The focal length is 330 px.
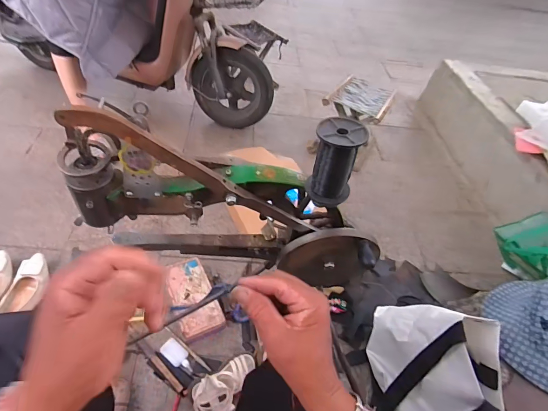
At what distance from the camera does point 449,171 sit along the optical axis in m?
1.466

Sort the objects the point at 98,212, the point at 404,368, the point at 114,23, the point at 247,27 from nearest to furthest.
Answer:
the point at 98,212 < the point at 404,368 < the point at 114,23 < the point at 247,27

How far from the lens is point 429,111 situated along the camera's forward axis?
1579 mm

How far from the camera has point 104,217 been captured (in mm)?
416

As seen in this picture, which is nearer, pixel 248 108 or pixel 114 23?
pixel 114 23

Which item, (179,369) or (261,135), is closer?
(179,369)

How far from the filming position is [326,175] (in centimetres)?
40.9

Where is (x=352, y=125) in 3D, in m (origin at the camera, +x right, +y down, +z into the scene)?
(0.087, -0.090, 0.385)

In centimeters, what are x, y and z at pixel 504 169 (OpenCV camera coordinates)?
(78.7, -12.4, 120.9)

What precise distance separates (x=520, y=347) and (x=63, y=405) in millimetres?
758

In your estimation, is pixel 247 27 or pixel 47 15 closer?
pixel 47 15

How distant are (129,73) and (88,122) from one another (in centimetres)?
106.2

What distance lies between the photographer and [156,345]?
2.646 ft

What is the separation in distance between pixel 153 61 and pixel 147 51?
39mm

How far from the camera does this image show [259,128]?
1.421 meters

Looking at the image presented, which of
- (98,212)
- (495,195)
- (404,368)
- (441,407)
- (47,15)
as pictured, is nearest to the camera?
(98,212)

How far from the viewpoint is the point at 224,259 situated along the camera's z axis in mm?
981

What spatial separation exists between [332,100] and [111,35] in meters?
0.820

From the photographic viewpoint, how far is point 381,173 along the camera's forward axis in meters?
1.308

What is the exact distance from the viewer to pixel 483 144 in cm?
130.2

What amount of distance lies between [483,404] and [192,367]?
0.596m

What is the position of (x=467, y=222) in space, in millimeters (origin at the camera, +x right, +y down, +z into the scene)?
(591, 52, 1068)

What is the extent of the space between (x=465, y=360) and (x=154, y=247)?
0.565 m
